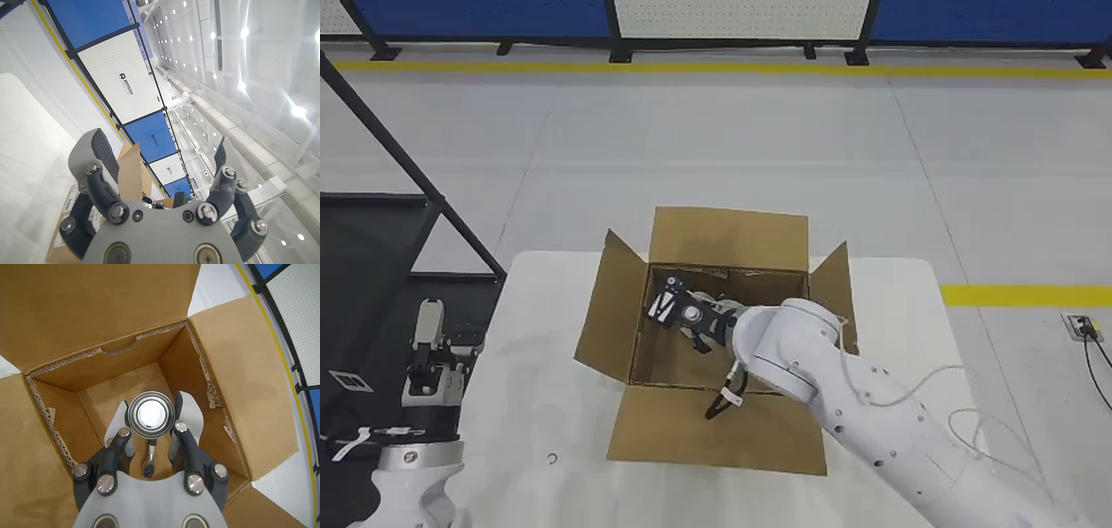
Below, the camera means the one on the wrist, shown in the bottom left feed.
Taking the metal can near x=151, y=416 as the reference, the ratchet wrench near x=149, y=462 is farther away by nineteen centimetres.
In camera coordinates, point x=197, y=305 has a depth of one hundred seventeen centimetres.
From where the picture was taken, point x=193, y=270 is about twelve centimetres away.
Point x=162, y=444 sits thirty-two centimetres from the camera.
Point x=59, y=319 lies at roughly ten centimetres from the camera.
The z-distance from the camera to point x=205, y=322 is eighteen centimetres.
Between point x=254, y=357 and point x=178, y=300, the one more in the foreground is point x=178, y=300.
